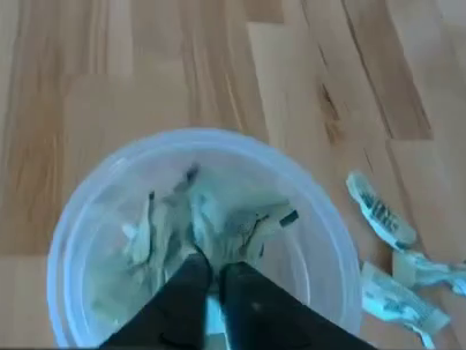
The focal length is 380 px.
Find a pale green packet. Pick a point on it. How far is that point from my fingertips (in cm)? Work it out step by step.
Where the fingertips would meet: at (219, 276), depth ~ 11.0 cm
Pale green packet: at (391, 226), depth ~ 23.6 cm
Ahead = object depth - fingertip depth = 23.6 - 11.0 = 12.6 cm
Right of the fingertips ~ 12.1 cm
Down from the fingertips ~ -0.9 cm
Distance = sqrt(ahead**2 + right**2 + down**2) = sqrt(12.6**2 + 12.1**2 + (-0.9)**2) = 17.5 cm
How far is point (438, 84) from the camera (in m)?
0.298
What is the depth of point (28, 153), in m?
0.219
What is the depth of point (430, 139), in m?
0.276
